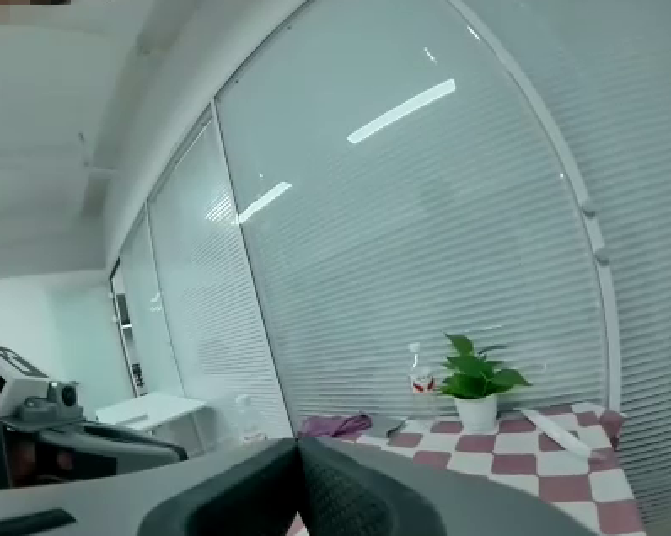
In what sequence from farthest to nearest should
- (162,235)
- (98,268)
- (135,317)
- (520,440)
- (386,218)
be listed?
(98,268), (135,317), (162,235), (386,218), (520,440)

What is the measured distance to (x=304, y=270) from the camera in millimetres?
937

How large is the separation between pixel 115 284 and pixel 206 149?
2.651 meters

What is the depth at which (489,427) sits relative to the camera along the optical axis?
18.54 inches

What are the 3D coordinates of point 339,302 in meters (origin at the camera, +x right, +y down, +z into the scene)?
(0.015, 0.116, 0.857)

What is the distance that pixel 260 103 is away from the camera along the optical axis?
3.528 ft

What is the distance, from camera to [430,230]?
2.300 ft

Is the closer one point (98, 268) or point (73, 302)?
point (73, 302)

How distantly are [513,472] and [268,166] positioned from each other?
4.012ft

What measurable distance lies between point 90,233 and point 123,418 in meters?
2.919

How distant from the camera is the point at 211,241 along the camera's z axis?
126.3cm

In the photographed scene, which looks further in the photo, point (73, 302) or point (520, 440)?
point (73, 302)

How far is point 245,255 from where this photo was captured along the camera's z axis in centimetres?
110.6

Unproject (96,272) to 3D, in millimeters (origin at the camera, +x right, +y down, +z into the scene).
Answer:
(-3115, -69, 2524)

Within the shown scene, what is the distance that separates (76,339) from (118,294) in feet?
2.661

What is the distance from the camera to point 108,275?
264.5 cm

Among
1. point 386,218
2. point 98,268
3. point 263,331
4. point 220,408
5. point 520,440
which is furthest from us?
point 98,268

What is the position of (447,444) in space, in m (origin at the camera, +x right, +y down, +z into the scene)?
(0.273, 0.394, 0.483)

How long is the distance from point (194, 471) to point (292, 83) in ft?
4.119

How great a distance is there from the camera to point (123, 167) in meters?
2.078

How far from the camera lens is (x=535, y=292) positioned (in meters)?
0.550

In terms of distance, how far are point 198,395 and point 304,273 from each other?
123.6cm

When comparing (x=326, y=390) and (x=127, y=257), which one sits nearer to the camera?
(x=326, y=390)
